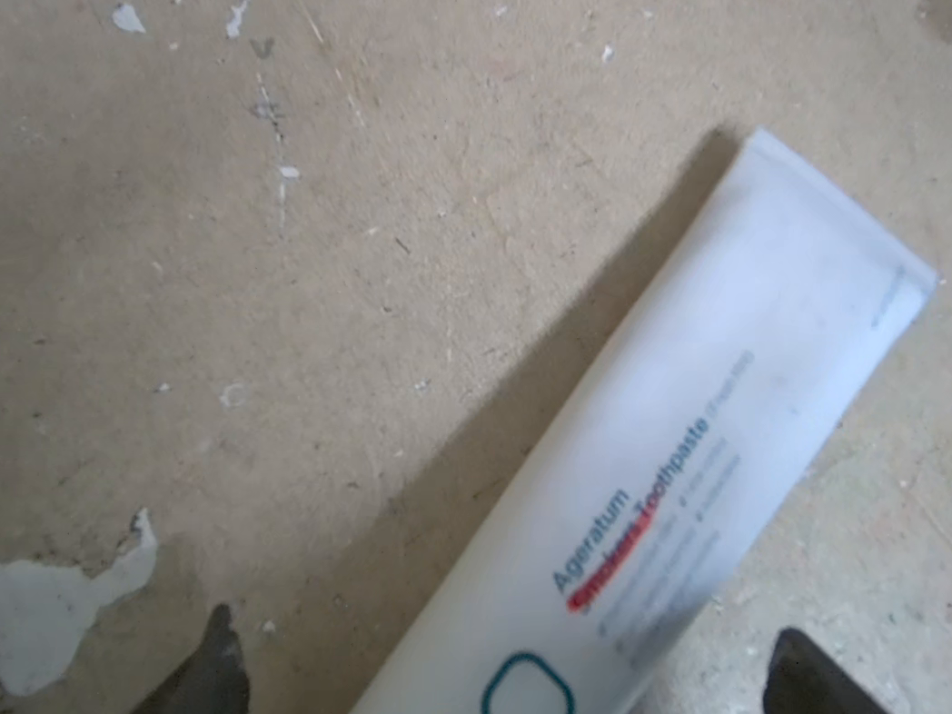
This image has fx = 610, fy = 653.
side-to-side offset of the white toothpaste tube near (695, 422) from fingertips
A) 31 mm to the right B) 31 mm to the left
=> A
How far forward of the tool tip is the white toothpaste tube near (695, 422), along the tool axis?
=> 24 mm
